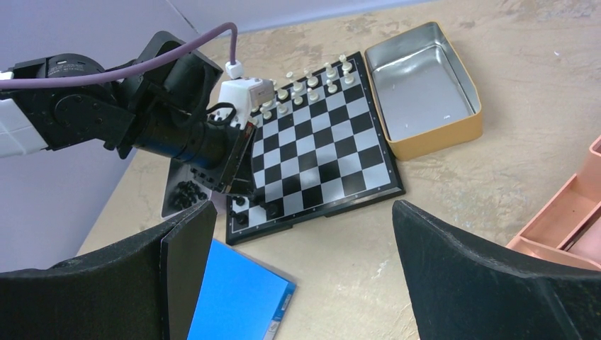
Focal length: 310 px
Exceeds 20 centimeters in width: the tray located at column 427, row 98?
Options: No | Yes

No

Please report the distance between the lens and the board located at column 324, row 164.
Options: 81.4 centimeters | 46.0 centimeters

46.0 centimeters

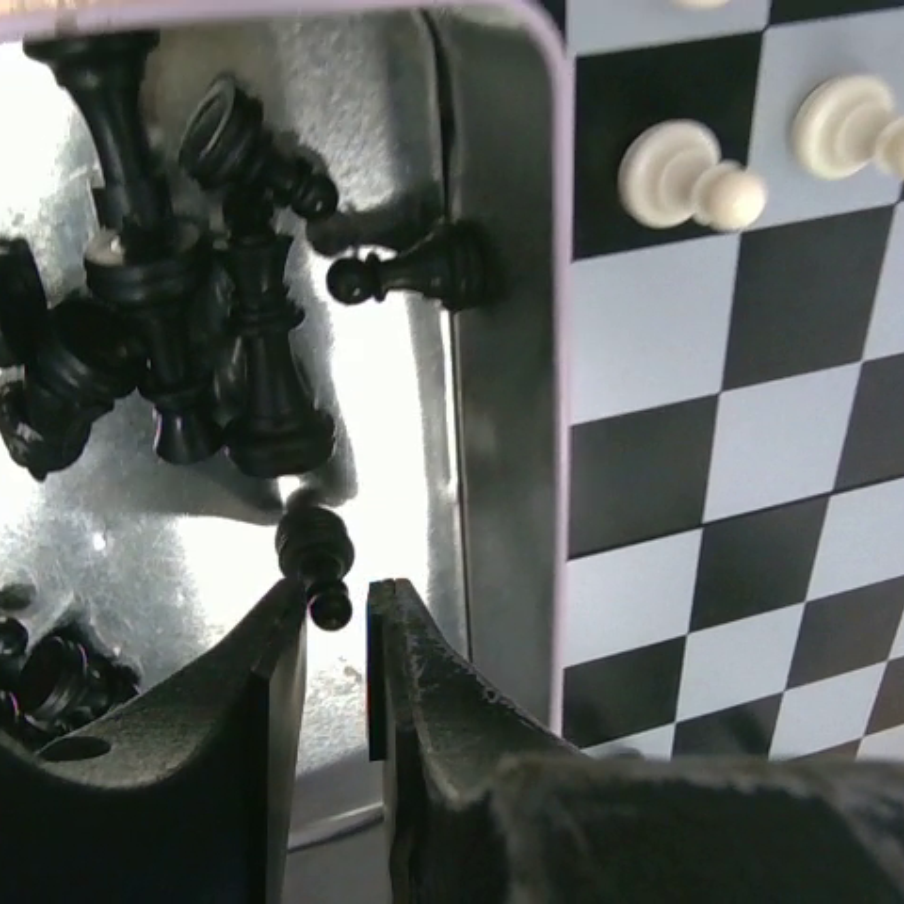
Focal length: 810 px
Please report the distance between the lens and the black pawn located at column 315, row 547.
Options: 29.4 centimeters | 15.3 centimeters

15.3 centimeters

